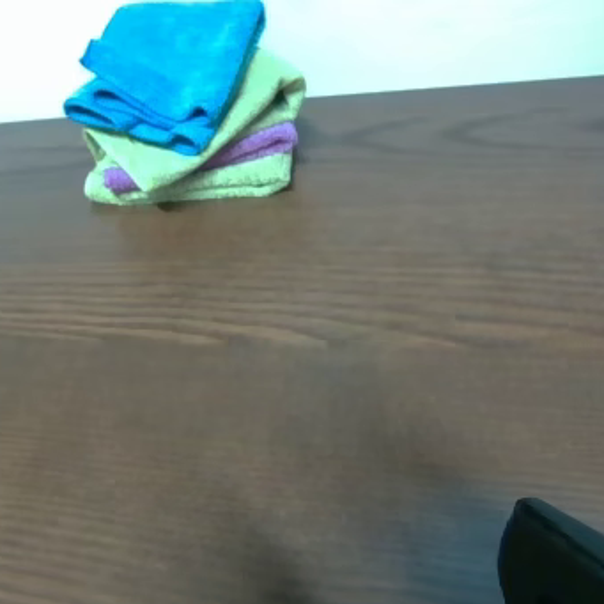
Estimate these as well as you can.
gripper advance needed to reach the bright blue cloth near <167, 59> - 40.1cm
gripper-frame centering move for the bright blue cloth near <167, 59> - 5.0cm left, 5.8cm up
